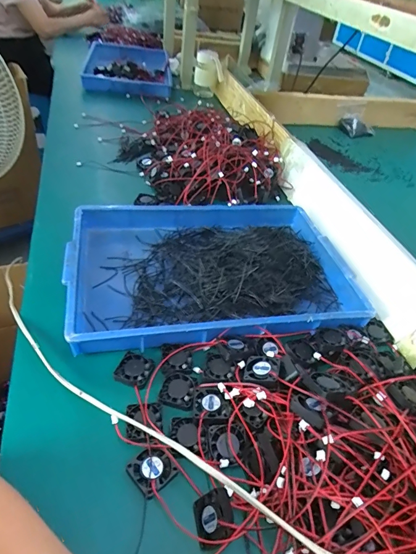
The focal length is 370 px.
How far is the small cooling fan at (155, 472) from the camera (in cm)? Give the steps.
Endpoints: (135, 484), (167, 455)
Real span ≈ 4.3 cm
Span in the image = √((167 − 135)² + (484 − 455)²) = 43 px
Depth = focal length × real span ÷ span in the image = 370 × 4.3 ÷ 43 = 37.0 cm
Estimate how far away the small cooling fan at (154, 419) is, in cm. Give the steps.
Endpoints: (150, 403), (150, 443)
Real span ≈ 4.3 cm
Span in the image = 443 − 403 = 40 px
Depth = focal length × real span ÷ span in the image = 370 × 4.3 ÷ 40 = 39.8 cm
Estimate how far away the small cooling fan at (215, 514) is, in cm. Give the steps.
Endpoints: (213, 488), (213, 548)
Real span ≈ 5.4 cm
Span in the image = 548 − 488 = 60 px
Depth = focal length × real span ÷ span in the image = 370 × 5.4 ÷ 60 = 33.3 cm
